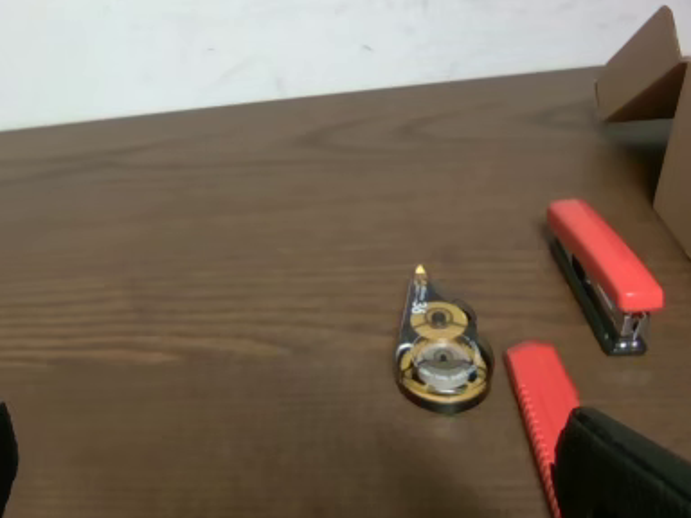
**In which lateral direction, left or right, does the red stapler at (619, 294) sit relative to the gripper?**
right

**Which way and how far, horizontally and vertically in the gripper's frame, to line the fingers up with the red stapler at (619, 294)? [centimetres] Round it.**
right 15, then down 7

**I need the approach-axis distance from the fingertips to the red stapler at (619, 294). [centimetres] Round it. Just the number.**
16

